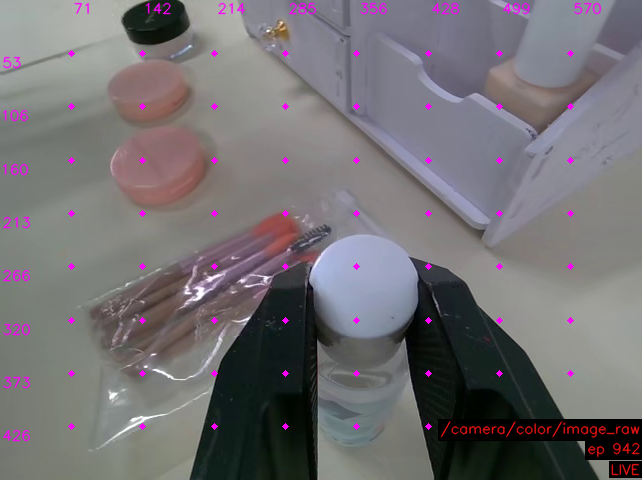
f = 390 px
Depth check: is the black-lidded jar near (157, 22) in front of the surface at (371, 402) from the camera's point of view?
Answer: Nope.
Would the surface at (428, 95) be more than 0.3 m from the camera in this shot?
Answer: Nope.
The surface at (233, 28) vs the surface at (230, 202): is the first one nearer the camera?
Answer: Nope.
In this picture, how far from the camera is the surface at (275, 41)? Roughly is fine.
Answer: 0.28 m.
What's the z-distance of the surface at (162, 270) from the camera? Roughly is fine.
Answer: 0.20 m.
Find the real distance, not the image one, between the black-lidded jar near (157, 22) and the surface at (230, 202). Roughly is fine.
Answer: 0.19 m.
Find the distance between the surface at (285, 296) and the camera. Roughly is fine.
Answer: 0.08 m.
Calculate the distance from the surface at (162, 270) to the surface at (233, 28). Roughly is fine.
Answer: 0.24 m.
